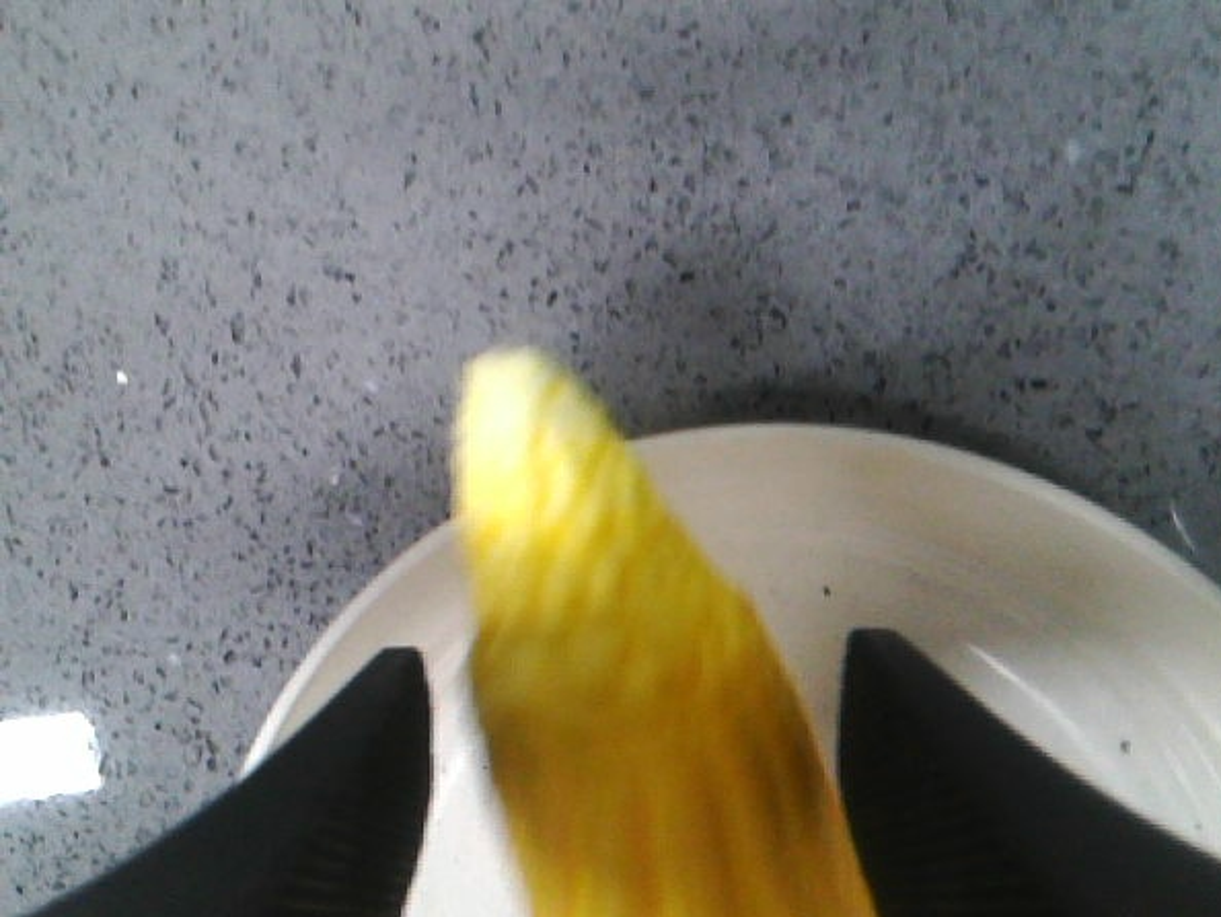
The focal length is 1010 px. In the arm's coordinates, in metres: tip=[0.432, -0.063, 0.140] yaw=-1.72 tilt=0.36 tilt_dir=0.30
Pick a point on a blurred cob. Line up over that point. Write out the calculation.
Blurred cob: at (640, 720)
Going straight down, the gripper lands at: (636, 699)
Error right in the picture ≈ 0.003 m
Error up in the picture ≈ 0.002 m
Picture right, in the arm's axes = (cos(yaw), sin(yaw)) = (cos(-1.72), sin(-1.72)) = (-0.149, -0.989)
Picture up, in the arm's axes = (-sin(yaw), cos(yaw)) = (0.989, -0.149)
Move = error right × picture right + error up × picture up = 0.003 × (-0.149, -0.989) + 0.002 × (0.989, -0.149) = (0.002, -0.003) m
Target = tip + move = (0.432, -0.063) + (0.002, -0.003) = (0.434, -0.066) m
Distance to move = √(0.002² + (-0.003)²) = 0.004 m
Already lined up (within 0.02 m)? 0.004 < 0.02, so yes
